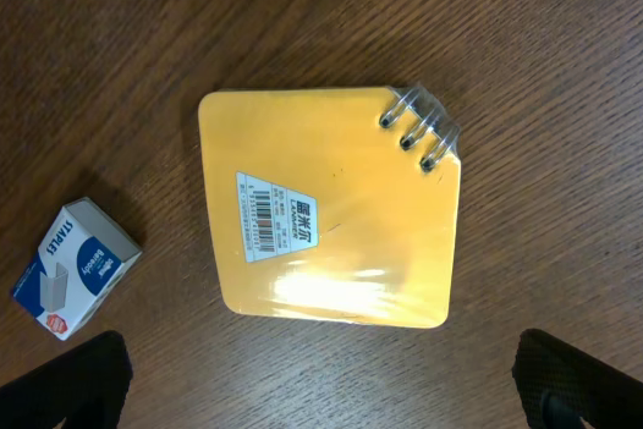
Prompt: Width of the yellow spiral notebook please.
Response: About 3.1 inches across.

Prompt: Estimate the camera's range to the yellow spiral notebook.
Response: Roughly 4.7 inches from the viewpoint.

